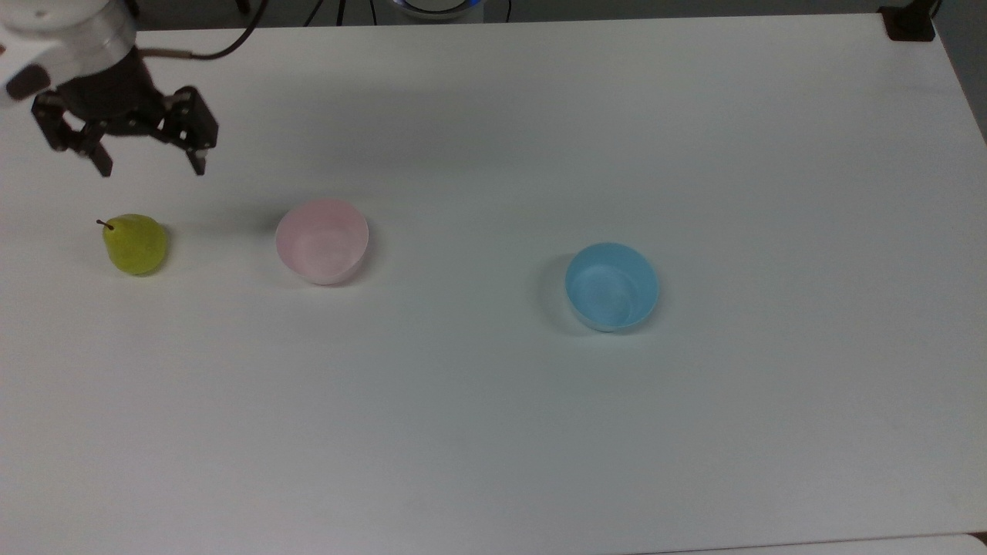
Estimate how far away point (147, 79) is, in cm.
59.6
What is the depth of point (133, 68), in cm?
57.0
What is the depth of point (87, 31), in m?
0.509
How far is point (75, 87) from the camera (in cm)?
55.3
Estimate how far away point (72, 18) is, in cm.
49.9
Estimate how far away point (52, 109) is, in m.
0.616
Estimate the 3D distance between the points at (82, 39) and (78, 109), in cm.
8.8
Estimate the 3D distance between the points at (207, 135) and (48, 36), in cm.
16.4
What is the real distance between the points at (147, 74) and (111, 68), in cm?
4.1
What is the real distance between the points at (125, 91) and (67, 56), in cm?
6.3
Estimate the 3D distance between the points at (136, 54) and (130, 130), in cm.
8.8
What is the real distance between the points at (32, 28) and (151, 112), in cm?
13.3
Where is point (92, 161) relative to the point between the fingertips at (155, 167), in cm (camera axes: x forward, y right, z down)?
-2.6, -5.0, -0.2
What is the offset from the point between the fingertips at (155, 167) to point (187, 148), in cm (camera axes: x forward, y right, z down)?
-4.0, 5.1, -1.2
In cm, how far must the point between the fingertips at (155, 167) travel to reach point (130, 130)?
7.0
